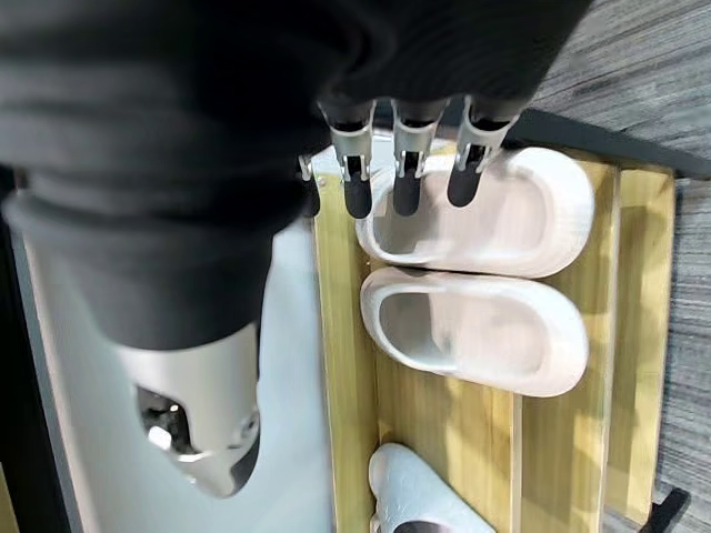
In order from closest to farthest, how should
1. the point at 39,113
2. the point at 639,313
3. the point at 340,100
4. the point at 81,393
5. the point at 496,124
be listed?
the point at 39,113 → the point at 340,100 → the point at 496,124 → the point at 81,393 → the point at 639,313

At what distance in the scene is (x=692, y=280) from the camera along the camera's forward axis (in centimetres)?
49.6

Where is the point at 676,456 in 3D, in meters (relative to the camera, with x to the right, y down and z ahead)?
(0.524, 0.269, 0.527)

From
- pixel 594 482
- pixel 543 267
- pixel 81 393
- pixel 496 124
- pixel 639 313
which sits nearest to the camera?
pixel 496 124

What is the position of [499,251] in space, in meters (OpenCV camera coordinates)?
(0.119, -0.023, 0.256)

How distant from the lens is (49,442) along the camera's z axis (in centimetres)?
15.7

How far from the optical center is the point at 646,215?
46.2 cm

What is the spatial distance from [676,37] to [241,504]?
86.2cm

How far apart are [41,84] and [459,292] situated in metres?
0.281

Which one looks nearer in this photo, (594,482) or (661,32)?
(594,482)

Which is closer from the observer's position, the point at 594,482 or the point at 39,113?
the point at 39,113

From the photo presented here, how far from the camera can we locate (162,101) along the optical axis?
0.039 meters

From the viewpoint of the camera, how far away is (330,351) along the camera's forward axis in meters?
0.427

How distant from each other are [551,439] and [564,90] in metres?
0.574

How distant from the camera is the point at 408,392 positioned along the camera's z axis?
0.406 metres

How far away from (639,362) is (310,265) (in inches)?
18.92

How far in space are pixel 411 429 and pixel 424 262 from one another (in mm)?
216

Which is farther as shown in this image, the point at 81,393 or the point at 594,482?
the point at 594,482

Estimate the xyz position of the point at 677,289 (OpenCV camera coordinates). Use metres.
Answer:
(0.504, 0.009, 0.511)

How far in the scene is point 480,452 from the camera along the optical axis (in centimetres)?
32.9

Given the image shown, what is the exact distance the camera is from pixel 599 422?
38.8 cm

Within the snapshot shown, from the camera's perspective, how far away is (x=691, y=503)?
1.678 feet

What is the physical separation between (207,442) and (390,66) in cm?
7.6
